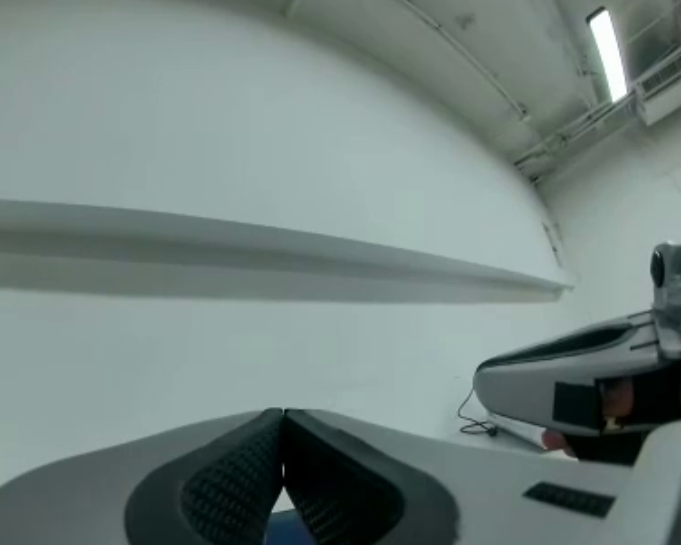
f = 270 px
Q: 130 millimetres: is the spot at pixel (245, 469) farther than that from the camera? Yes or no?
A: No.
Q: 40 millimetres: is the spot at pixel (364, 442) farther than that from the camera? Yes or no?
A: Yes.
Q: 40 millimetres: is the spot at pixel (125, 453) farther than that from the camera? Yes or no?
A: Yes.
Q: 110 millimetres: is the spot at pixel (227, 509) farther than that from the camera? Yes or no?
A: No.
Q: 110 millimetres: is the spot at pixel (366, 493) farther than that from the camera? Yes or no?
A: No.
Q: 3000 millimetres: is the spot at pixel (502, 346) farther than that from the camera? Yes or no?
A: No.
